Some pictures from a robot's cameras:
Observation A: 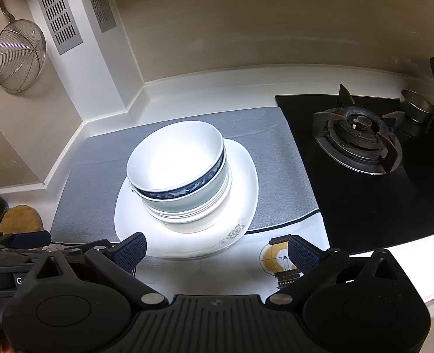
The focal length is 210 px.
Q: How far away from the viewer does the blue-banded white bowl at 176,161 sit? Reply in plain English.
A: I'd say 28 cm.
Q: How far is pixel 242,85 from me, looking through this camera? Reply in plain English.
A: About 58 cm.
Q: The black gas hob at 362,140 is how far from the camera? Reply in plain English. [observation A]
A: 33 cm or so.
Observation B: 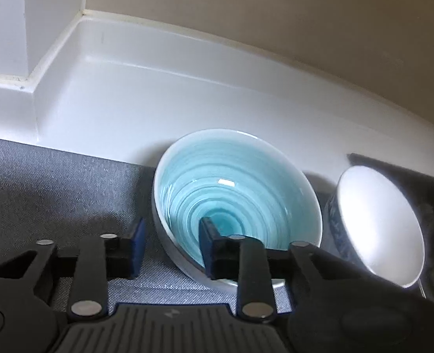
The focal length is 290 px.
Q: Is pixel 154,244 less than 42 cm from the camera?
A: yes
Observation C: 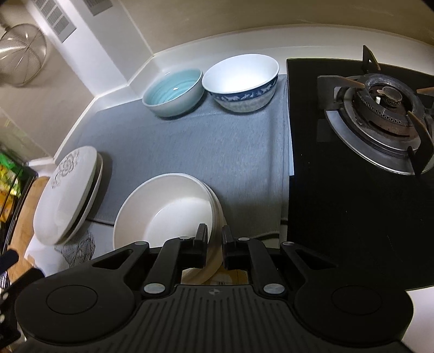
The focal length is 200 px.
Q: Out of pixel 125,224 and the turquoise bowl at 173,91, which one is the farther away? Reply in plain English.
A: The turquoise bowl at 173,91 is the farther one.
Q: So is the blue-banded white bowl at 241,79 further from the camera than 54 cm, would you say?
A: no
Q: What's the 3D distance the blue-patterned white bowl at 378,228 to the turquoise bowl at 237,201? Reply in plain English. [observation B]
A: Close to 16 cm.
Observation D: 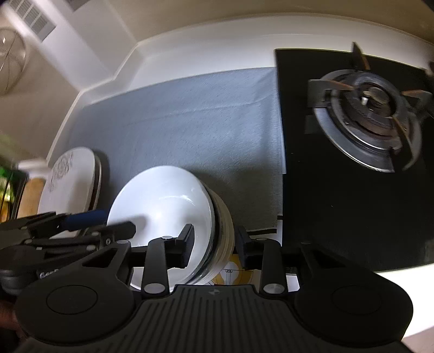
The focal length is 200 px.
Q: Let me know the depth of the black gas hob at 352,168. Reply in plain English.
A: It's roughly 22 cm from the lens.
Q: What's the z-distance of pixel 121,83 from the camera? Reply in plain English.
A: Estimated at 43 cm.
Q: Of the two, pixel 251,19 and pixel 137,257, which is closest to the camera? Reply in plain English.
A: Pixel 137,257 is closer to the camera.
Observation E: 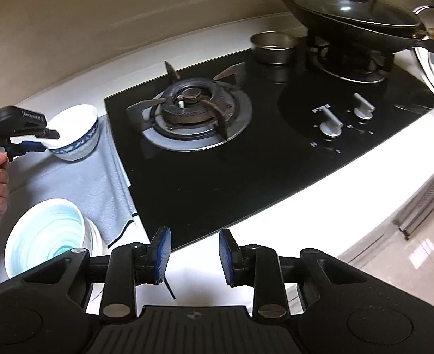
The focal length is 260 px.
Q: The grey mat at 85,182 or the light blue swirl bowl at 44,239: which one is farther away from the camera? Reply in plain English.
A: Farther: the grey mat
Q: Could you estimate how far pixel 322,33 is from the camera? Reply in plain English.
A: Depth: 46 cm.
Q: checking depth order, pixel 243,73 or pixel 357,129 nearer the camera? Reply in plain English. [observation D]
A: Pixel 357,129 is closest.
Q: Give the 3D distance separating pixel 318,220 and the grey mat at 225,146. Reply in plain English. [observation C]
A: Roughly 16 cm.
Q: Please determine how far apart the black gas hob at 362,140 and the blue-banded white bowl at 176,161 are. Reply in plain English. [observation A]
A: Roughly 32 cm.
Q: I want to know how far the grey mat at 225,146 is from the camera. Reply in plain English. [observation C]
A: Its depth is about 28 cm.
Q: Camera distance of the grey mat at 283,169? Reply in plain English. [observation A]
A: Its depth is about 35 cm.
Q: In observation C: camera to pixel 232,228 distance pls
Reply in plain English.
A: 21 cm or so.
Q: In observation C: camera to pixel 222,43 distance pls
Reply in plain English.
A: That's 43 cm.
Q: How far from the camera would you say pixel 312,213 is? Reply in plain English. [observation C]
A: Close to 19 cm.
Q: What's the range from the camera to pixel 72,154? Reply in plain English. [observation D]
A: Roughly 36 cm from the viewpoint.
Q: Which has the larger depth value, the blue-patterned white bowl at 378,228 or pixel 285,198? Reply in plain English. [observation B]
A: The blue-patterned white bowl at 378,228 is deeper.
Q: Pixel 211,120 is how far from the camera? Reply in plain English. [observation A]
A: Roughly 48 cm.
